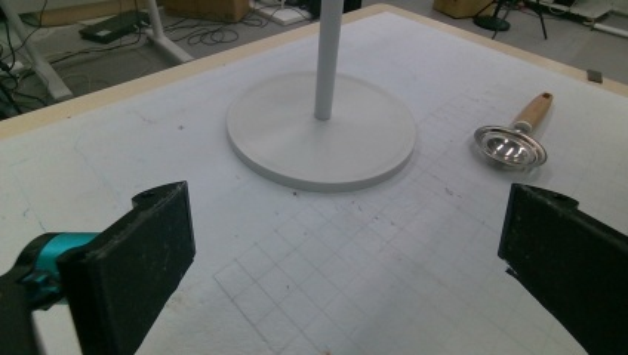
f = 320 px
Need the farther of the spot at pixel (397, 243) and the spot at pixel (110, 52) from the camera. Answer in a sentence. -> The spot at pixel (110, 52) is farther.
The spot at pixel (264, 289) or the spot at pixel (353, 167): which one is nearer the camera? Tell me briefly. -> Going with the spot at pixel (264, 289).
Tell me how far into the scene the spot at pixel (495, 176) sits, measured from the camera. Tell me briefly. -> 12.8 inches from the camera.
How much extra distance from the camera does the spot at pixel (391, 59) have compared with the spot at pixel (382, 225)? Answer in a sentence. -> It's 8.9 inches deeper.
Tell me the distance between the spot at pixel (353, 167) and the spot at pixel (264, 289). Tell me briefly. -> Estimated: 5.4 inches.
